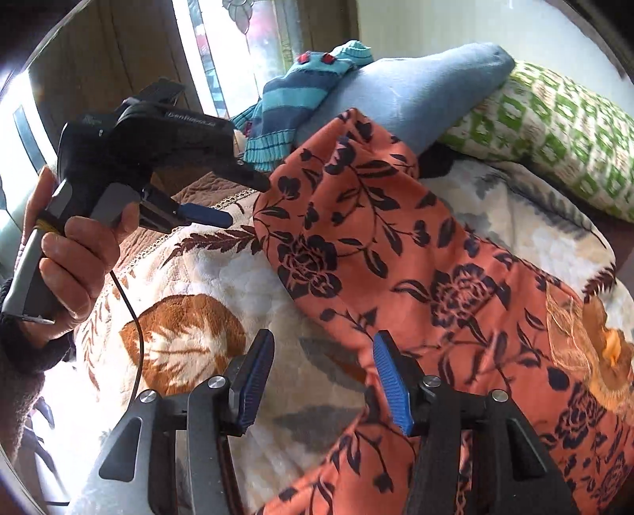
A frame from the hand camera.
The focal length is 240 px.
Which object lies further away from the lens, the spot at (430, 153) or the spot at (216, 314)? Answer: the spot at (430, 153)
Which object lies further away from the lens, the spot at (161, 97) or the spot at (427, 151)? Answer: the spot at (427, 151)
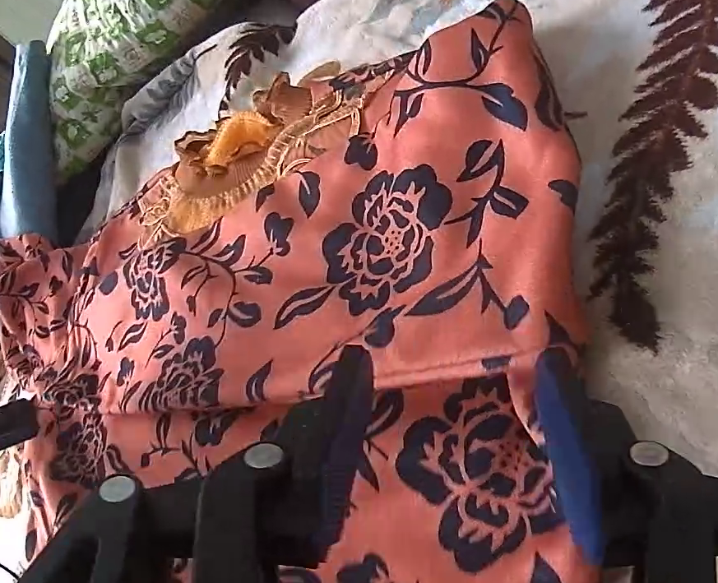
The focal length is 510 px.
Which object lies further away from the lens, the spot at (643, 125) or the spot at (617, 1)? Answer: the spot at (617, 1)
Which object lies further away from the lens, the spot at (447, 335) or the spot at (21, 151)? Answer: the spot at (21, 151)
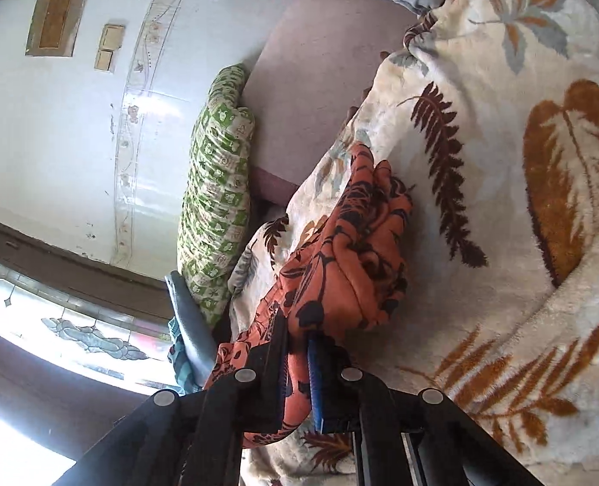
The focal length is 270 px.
Which object lies further away from the lens, the spot at (158, 204) or the spot at (429, 282)? Answer: the spot at (158, 204)
Which object lies further away from the lens, the spot at (410, 101) or the spot at (124, 102)? Answer: the spot at (124, 102)
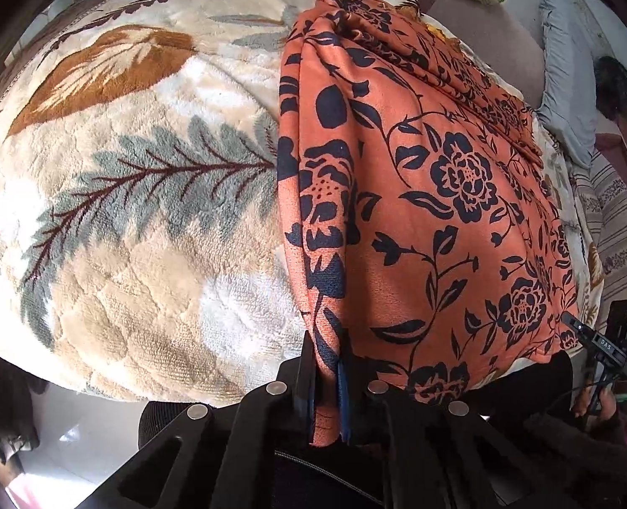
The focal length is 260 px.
Which object lies further away from the lens, the spot at (266, 93) or the spot at (480, 173)? Answer: the spot at (480, 173)
Which object lies further away from the lens, the spot at (434, 266) or the spot at (157, 124)? Answer: the spot at (434, 266)
